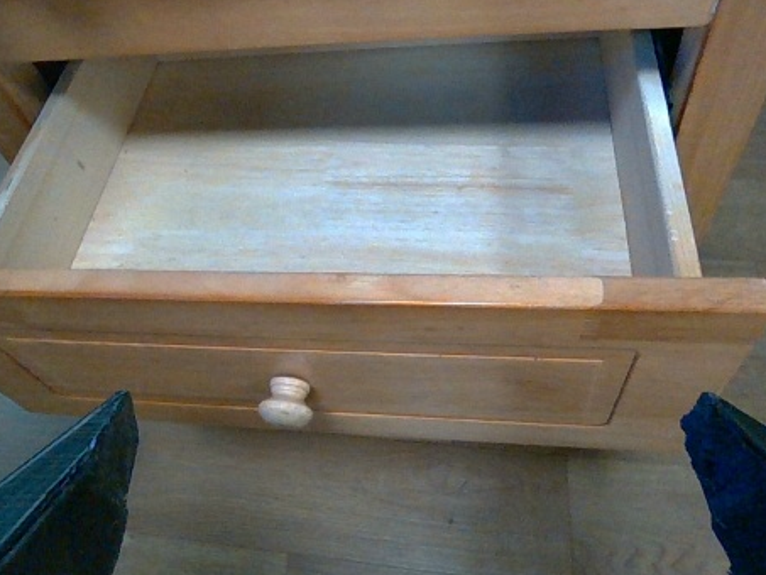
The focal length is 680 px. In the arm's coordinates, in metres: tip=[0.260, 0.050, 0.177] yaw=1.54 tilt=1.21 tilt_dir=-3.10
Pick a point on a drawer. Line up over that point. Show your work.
Drawer: pixel (308, 293)
Spot straight below the gripper: below the image
Gap right in the image ≈ -0.040 m
Gap up in the image ≈ 0.099 m
Image right, in the arm's axes = (cos(yaw), sin(yaw)) = (cos(1.54), sin(1.54)) = (0.031, 1.000)
Image up, in the arm's axes = (-sin(yaw), cos(yaw)) = (-1.000, 0.031)
Move = gap right × image right + gap up × image up = -0.040 × (0.031, 1.000) + 0.099 × (-1.000, 0.031) = (-0.100, -0.037) m
Target = tip + move = (0.260, 0.050) + (-0.100, -0.037) = (0.160, 0.013) m
Length of the move = √((-0.100)² + (-0.037)²) = 0.107 m
Already lined up (within 0.02 m)? 0.107 ≥ 0.02, so no
